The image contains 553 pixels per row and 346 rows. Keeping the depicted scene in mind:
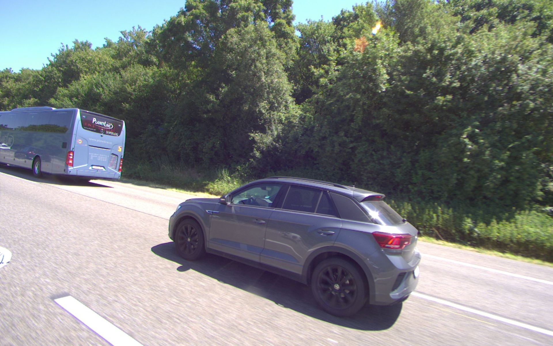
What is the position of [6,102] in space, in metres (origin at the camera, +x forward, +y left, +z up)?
(49.49, 47.18, 13.17)

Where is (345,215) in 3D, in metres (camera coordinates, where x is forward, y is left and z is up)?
(3.50, -0.83, -0.41)

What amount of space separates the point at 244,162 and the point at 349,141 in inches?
347

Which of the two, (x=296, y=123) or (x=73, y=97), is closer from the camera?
(x=296, y=123)

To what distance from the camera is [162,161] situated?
24.7 meters

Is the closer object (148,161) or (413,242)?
(413,242)

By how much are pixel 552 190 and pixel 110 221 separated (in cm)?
1637

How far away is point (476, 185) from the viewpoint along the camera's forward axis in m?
12.8

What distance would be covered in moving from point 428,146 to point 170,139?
19.8 metres

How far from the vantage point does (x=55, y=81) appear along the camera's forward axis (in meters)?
37.1

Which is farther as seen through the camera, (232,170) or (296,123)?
(232,170)

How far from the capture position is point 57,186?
1193 centimetres

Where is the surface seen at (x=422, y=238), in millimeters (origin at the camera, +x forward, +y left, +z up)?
(3041, -1550, -590)

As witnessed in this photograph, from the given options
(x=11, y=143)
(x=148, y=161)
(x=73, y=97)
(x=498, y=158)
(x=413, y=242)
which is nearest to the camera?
(x=413, y=242)

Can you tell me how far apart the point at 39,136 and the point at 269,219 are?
53.1ft

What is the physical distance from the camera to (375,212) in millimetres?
3360

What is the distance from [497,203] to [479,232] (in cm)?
213

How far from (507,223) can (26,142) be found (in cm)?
2340

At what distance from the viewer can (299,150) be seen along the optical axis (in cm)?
1868

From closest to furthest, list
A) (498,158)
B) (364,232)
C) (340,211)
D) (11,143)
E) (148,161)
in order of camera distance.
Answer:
1. (364,232)
2. (340,211)
3. (498,158)
4. (11,143)
5. (148,161)

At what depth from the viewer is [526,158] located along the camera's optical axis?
40.1 ft

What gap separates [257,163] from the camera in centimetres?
1972

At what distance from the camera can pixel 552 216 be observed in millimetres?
12097
